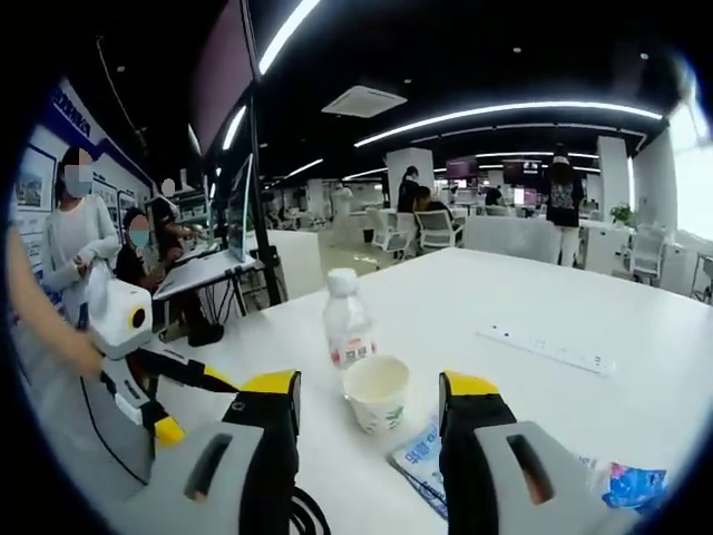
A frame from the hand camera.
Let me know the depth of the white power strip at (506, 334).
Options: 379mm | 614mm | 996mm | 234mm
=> 379mm
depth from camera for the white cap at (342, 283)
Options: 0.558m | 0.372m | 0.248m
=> 0.248m
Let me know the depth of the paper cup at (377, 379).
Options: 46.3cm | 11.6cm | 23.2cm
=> 23.2cm
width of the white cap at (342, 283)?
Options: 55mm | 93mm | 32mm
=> 32mm
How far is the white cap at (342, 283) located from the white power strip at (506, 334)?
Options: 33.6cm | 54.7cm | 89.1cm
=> 33.6cm
